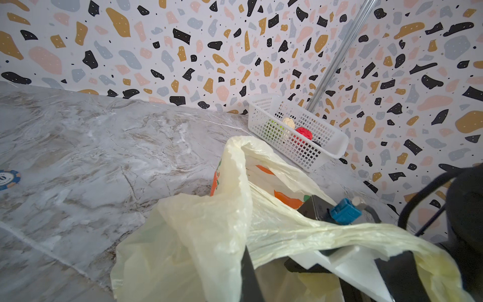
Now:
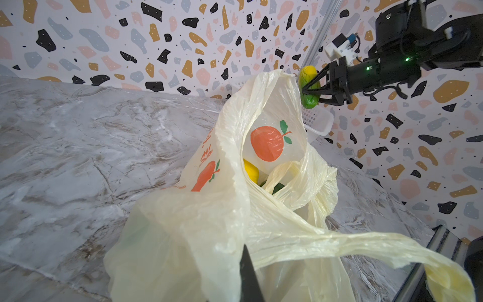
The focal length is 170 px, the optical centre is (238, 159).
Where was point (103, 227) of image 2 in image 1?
[127, 232]
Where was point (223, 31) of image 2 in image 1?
[244, 53]
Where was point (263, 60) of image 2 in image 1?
[280, 80]
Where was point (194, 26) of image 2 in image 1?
[218, 48]
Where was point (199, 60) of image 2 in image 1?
[220, 78]
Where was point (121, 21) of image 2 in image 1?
[154, 44]
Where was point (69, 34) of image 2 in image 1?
[110, 54]
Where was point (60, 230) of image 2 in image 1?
[92, 232]
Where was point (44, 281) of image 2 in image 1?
[77, 277]
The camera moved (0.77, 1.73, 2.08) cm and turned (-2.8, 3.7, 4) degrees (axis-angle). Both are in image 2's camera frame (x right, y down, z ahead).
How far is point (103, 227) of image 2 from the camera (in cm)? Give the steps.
In image 1: (127, 232)
Lens distortion: small, but non-square pixels can throw off triangulation
Depth ≈ 24.2 cm
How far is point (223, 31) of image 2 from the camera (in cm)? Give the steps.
In image 1: (244, 53)
Lens distortion: small, but non-square pixels can throw off triangulation
Depth ≈ 58.2 cm
